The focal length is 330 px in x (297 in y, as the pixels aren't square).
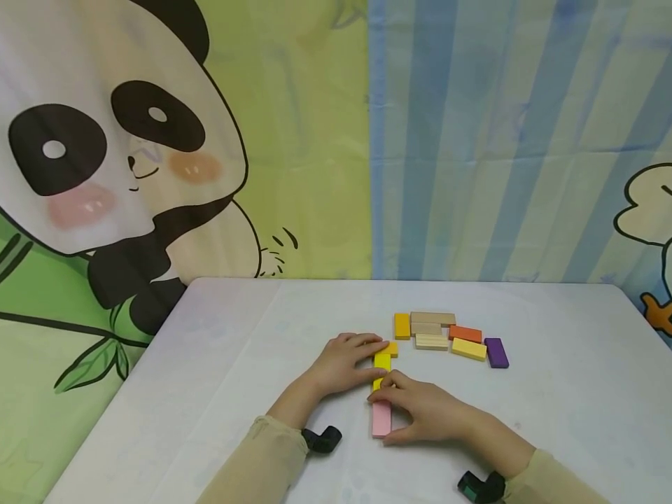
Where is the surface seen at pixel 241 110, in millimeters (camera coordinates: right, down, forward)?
(-150, -252, 537)

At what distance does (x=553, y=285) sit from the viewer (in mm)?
730

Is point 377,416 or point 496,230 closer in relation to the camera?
point 377,416

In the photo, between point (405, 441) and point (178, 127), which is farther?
point (178, 127)

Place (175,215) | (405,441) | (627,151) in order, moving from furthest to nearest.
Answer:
(175,215) → (627,151) → (405,441)

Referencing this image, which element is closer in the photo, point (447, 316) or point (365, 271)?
point (447, 316)

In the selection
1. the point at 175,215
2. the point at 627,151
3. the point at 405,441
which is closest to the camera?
the point at 405,441

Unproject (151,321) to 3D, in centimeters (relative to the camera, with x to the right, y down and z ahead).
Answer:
(-38.1, 16.1, 70.5)

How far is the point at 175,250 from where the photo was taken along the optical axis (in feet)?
2.559

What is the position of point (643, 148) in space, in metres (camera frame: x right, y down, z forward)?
(0.534, -0.200, 0.539)

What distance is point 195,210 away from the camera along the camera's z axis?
0.700 meters

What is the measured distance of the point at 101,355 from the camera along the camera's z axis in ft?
1.869

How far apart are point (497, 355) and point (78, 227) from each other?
0.758 meters

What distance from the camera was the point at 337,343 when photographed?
608mm

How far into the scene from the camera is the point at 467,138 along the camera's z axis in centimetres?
52.6

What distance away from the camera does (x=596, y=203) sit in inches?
23.97

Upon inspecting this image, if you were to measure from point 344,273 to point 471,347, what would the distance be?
1.061 ft

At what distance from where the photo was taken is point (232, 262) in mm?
787

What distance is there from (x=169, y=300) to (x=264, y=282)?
205mm

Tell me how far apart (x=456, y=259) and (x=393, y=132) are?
340mm

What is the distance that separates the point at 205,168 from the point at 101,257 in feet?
0.813

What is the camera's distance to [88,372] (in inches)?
21.80

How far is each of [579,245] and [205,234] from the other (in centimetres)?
80.9
